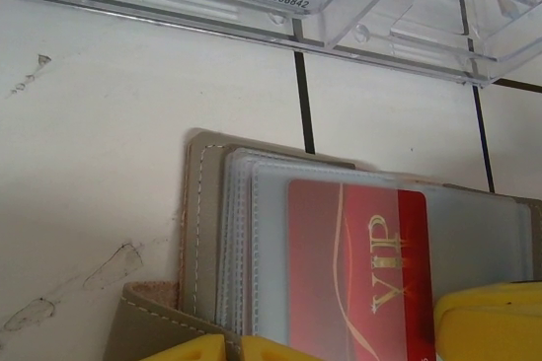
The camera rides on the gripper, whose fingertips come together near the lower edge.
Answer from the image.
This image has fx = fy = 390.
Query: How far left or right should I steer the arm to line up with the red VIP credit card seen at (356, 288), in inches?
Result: It comes to 1.4 inches right.
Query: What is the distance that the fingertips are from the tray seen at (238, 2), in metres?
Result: I'd put it at 0.104 metres.
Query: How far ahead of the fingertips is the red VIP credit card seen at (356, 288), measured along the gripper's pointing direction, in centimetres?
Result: Around 2.4 centimetres to go.
